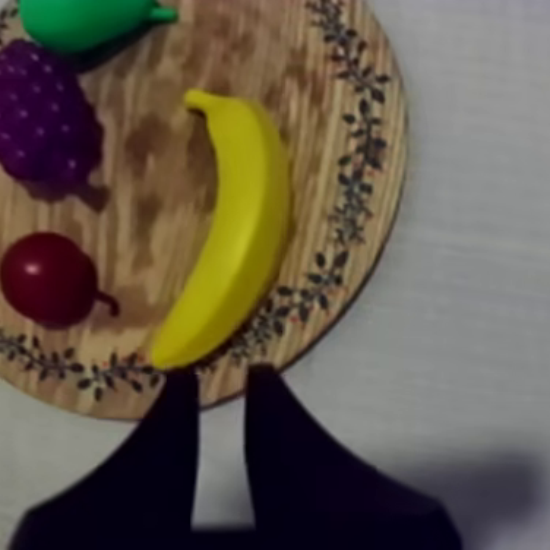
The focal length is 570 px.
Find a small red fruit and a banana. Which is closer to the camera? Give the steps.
Small red fruit: pixel (47, 272), depth ≈ 29.7 cm
Banana: pixel (236, 269), depth ≈ 27.0 cm
Compare the depths: 27.0 < 29.7
Closer to the camera: banana
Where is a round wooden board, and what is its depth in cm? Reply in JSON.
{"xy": [293, 54], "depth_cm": 31.6}
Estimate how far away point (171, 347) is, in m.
0.282
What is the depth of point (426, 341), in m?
0.274
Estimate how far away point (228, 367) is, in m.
0.295
